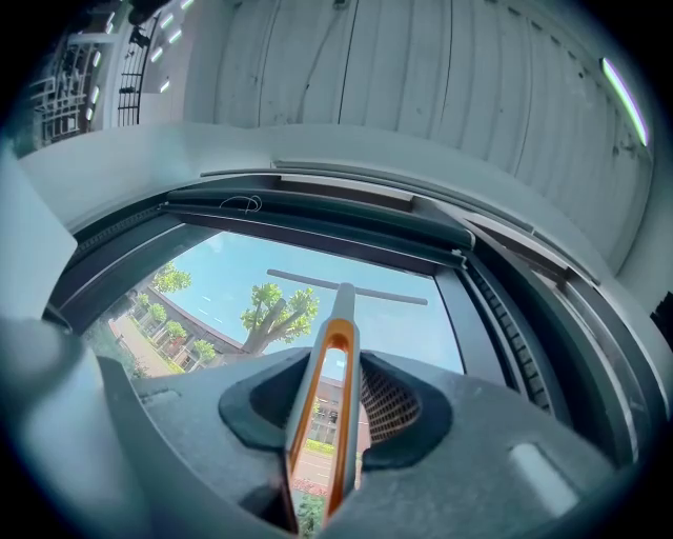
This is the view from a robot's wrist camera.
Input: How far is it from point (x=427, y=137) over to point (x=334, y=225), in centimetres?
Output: Around 123.4 centimetres.
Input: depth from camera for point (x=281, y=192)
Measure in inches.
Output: The camera is 11.1 inches from point (x=281, y=192).
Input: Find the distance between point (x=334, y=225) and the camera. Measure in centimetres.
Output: 25.4 centimetres from the camera.
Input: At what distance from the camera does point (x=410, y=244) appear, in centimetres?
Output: About 24.1 centimetres.
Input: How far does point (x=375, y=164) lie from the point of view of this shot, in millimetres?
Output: About 832 millimetres.
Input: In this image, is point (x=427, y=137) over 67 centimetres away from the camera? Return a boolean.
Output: true
